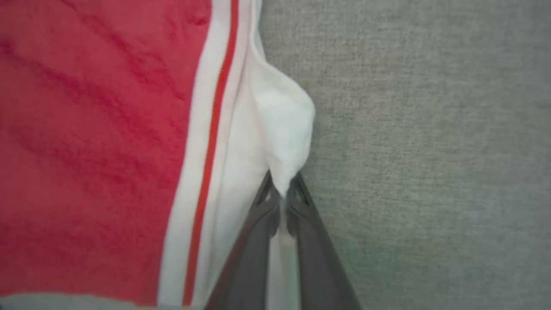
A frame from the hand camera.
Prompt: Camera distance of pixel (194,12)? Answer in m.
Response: It's roughly 0.078 m from the lens.

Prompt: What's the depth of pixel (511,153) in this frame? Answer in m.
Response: I'd say 0.077 m.

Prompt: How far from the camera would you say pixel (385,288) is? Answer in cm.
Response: It's about 9.9 cm away.

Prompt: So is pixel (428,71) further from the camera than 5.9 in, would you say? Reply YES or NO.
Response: NO

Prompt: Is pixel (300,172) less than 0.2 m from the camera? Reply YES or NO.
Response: YES

